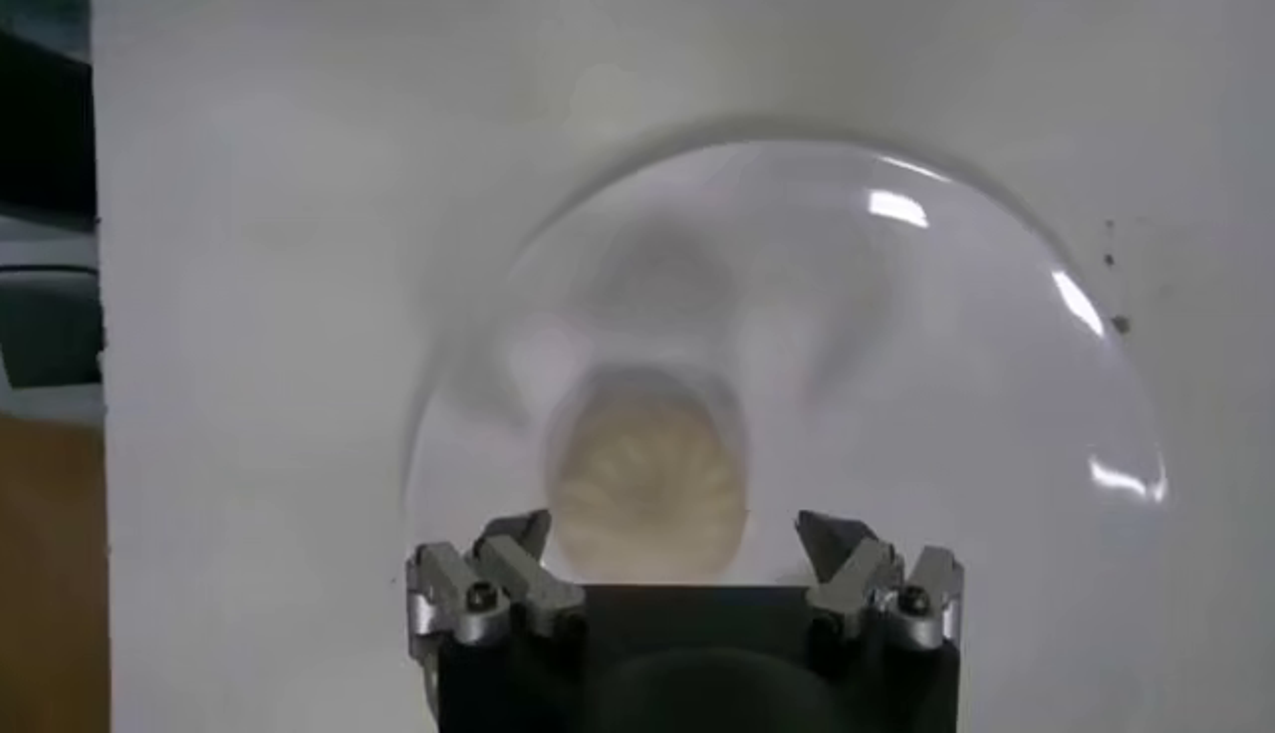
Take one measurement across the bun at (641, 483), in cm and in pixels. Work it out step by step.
Real size ≈ 8.0 cm
Opposite edges: (548, 483), (744, 483)
Size in pixels = 744 - 548 = 196 px
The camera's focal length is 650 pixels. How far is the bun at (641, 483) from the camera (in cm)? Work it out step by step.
Depth = focal length * real size / size in pixels = 650 * 8.0 / 196 = 26.5 cm
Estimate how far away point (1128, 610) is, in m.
0.28
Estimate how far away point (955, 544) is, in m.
0.27
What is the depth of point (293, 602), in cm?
26.1
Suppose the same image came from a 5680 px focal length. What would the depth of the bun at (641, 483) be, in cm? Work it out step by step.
Depth = focal length * real size / size in pixels = 5680 * 8.0 / 196 = 231.8 cm
